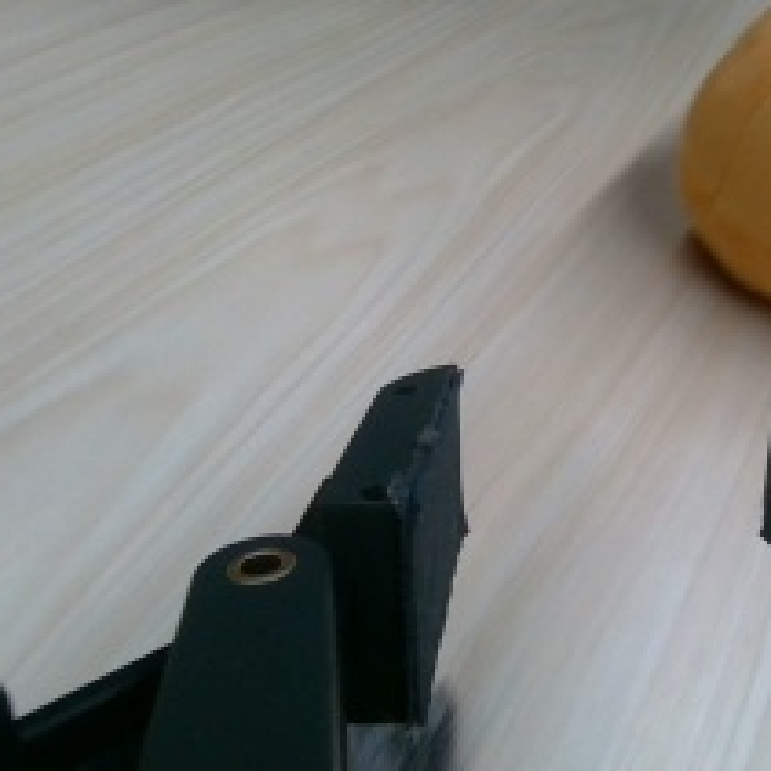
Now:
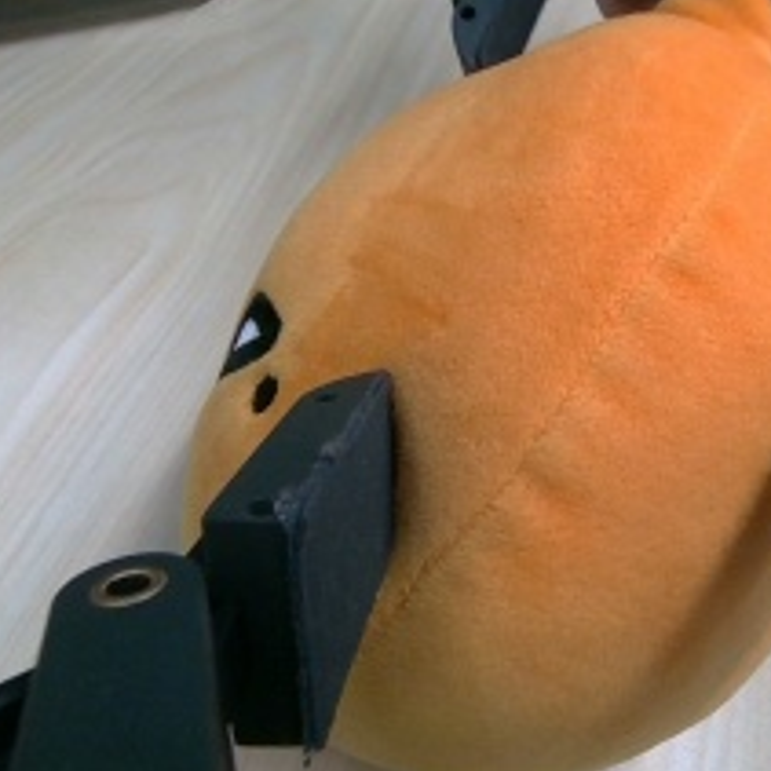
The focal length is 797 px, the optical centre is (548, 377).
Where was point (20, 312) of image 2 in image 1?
[485, 130]
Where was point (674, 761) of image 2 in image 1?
out of view
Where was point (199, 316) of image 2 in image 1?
[588, 157]
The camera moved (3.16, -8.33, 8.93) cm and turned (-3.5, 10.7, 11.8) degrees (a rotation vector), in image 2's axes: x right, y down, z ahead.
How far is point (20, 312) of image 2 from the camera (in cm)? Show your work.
In image 1: (485, 130)
Lens distortion: small
With the camera's turn undone = (485, 130) rotated by (3.5, -10.7, -11.8) degrees = (271, 100)
Parallax in x = 271 − 20 = 251 px
Pixels from centre = 271 − 548 = -277 px
Depth = (focal length × move right − pixels from centre × move ahead) / parallax = (797 × 3.16 − (-277) × 8.93) / 251 = (2518.52 − (-2473.61)) / 251 = 4992.13 / 251 = 19.9 cm
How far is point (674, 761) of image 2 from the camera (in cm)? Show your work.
In image 1: out of view, so can't triangulate
Depth by eye ≈ 17.1 cm
